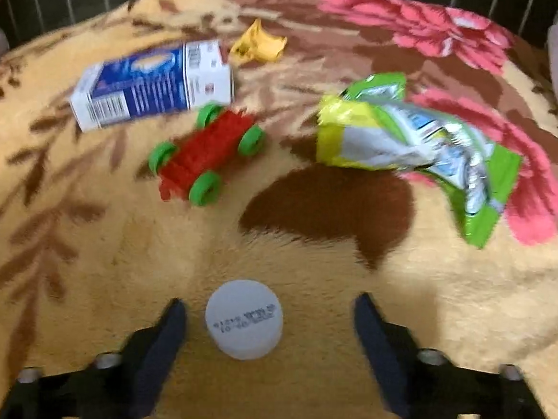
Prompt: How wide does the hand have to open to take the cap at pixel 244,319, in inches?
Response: roughly 1.2 inches

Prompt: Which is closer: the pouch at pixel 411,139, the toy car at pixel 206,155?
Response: the pouch

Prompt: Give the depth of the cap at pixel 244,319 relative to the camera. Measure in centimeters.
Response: roughly 10.9 centimeters

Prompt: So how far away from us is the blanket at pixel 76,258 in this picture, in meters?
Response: roughly 0.134 meters

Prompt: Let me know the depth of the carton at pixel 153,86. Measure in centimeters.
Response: roughly 16.6 centimeters

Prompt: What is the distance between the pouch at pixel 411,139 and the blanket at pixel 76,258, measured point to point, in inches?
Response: roughly 7.3 inches

